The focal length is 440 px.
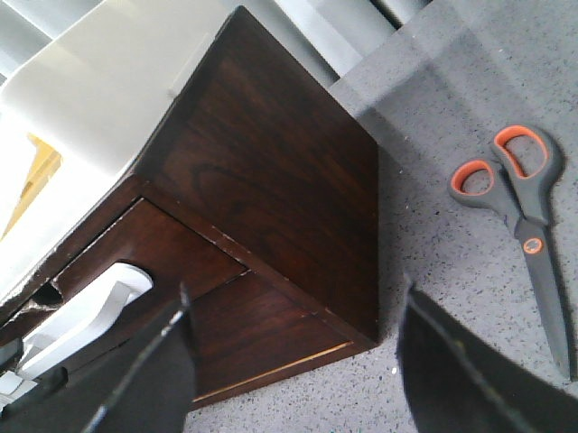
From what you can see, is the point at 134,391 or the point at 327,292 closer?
the point at 134,391

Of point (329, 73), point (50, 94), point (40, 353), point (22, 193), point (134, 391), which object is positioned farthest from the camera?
point (329, 73)

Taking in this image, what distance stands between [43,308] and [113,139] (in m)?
0.177

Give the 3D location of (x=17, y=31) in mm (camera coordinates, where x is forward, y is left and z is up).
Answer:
(754, 466, 299)

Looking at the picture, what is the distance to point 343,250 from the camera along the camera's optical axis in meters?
0.345

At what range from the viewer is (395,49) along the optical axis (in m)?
0.636

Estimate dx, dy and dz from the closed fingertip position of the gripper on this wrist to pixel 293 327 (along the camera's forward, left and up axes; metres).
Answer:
(0.199, 0.000, -0.054)

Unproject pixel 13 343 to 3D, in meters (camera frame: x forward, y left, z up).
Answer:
(0.376, 0.235, -0.115)

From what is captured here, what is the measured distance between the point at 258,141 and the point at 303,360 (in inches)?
6.83

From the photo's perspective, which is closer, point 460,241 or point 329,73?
point 460,241

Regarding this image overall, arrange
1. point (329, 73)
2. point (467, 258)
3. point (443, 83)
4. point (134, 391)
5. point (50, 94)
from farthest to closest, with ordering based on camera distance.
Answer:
point (329, 73)
point (443, 83)
point (467, 258)
point (50, 94)
point (134, 391)

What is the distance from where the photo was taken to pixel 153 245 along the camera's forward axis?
0.896 feet

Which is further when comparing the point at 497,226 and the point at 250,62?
the point at 250,62

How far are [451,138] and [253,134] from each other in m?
0.196

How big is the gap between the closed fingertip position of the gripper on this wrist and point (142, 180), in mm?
155

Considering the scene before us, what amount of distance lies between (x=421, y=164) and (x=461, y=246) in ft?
0.395

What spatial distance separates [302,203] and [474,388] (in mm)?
264

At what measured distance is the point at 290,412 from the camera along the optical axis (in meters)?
0.345

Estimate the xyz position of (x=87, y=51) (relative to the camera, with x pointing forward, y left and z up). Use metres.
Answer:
(0.268, 0.123, 0.093)

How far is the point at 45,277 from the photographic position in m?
0.318

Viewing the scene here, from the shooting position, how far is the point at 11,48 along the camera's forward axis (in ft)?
2.506

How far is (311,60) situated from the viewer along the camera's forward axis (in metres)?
0.752

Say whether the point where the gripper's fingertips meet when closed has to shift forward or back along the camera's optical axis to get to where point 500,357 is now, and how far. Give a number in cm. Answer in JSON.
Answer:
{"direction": "back", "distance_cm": 3.8}

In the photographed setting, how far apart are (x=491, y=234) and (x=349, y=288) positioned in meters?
0.106

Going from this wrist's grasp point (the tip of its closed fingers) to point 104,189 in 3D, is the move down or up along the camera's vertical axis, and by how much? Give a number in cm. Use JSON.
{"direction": "up", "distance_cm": 4.2}

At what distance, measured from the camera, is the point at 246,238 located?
0.271 metres

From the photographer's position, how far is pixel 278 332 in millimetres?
325
